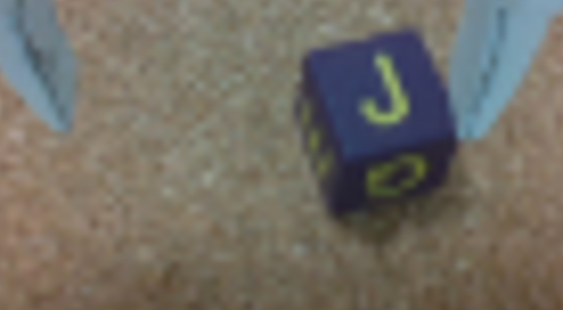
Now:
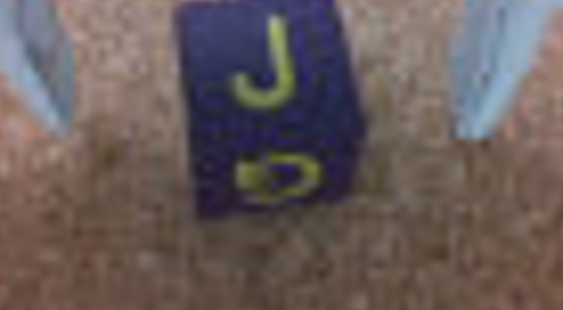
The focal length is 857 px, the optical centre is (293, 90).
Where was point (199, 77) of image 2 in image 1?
[337, 107]
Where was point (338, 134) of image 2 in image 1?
[445, 139]
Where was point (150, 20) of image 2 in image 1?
[255, 66]
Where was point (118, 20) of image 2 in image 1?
[230, 68]
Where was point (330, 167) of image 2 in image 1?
[434, 164]
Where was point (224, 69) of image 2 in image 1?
[353, 99]
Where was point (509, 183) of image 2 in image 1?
[556, 164]
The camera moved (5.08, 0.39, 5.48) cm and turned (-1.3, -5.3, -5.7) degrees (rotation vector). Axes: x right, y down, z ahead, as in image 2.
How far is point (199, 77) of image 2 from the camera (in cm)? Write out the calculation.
In image 1: (337, 107)
Lens distortion: small
Corrected for the turn = (337, 107) rotated by (1.3, 5.3, 5.7) degrees = (416, 96)
Disparity in x = 416 - 199 = 217 px
Pixels from centre = 416 - 293 = 123 px
Depth = (focal length × move right - pixels from centre × move ahead) / disparity = (857 × 5.08 - 123 × 5.48) / 217 = (4353.56 - 674.04) / 217 = 3679.52 / 217 = 17.0 cm
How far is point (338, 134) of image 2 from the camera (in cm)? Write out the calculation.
In image 1: (445, 139)
Lens distortion: small
Corrected for the turn = (445, 139) rotated by (1.3, 5.3, 5.7) degrees = (523, 139)
Disparity in x = 523 - 338 = 185 px
Pixels from centre = 523 - 293 = 230 px
Depth = (focal length × move right - pixels from centre × move ahead) / disparity = (857 × 5.08 - 230 × 5.48) / 185 = (4353.56 - 1260.4) / 185 = 3093.16 / 185 = 16.7 cm
